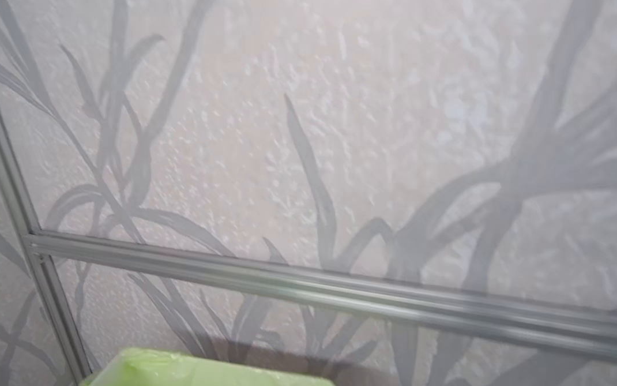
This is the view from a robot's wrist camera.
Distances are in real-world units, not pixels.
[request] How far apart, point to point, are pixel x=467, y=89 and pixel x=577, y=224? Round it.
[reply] The direct distance between pixel x=467, y=89 and pixel x=577, y=224 works out to 15 cm.
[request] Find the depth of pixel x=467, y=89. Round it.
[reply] The estimated depth of pixel x=467, y=89 from the camera is 37 cm.
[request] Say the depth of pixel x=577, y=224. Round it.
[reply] The camera is separated from pixel x=577, y=224 by 37 cm.
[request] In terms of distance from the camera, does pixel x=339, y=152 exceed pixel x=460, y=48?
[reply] Yes
